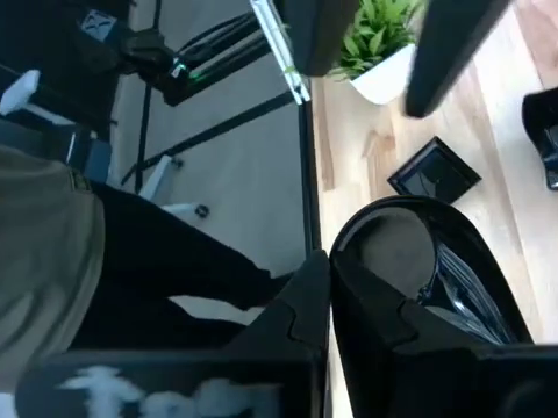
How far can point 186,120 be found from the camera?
2.177 m

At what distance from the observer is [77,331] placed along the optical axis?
67.8 cm

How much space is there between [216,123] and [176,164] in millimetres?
325

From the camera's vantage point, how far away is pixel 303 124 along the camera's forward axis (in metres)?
0.471

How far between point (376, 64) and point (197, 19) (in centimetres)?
238.7

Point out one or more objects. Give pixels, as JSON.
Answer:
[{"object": "glossy teardrop plate", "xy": [442, 289]}]

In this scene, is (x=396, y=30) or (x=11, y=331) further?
(x=11, y=331)

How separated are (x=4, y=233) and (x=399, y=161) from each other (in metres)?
0.574

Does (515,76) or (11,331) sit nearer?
(515,76)

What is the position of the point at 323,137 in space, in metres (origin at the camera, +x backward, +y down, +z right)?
(-0.448, -0.085, 0.054)

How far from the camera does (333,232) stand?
0.405 metres

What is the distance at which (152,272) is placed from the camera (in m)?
0.826

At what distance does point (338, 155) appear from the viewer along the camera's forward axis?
0.428 metres

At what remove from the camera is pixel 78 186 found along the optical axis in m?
0.704

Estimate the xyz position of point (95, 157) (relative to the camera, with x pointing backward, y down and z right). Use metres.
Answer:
(-1.524, -0.204, -0.718)

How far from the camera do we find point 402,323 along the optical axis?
6.4 cm

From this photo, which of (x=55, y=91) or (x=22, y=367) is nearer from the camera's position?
(x=22, y=367)

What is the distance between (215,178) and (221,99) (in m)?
0.461
